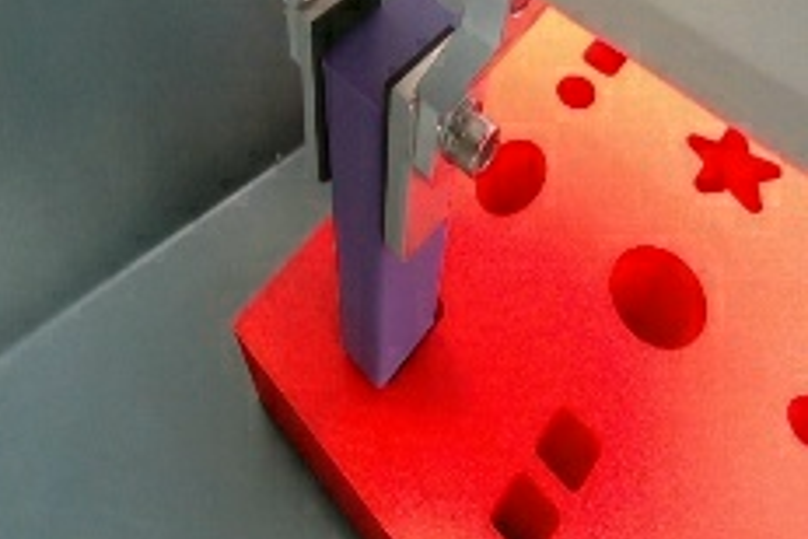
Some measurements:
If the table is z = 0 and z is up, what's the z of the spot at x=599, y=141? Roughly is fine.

around 5cm

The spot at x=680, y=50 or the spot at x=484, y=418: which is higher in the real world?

the spot at x=680, y=50

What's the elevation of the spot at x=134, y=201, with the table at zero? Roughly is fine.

around 2cm

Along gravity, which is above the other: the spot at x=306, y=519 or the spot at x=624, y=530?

the spot at x=624, y=530

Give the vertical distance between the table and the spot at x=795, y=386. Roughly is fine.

around 5cm

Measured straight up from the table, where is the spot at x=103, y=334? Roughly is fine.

around 0cm

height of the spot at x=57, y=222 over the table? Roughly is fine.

around 3cm

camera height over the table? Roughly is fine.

around 23cm

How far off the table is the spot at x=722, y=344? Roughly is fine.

around 5cm

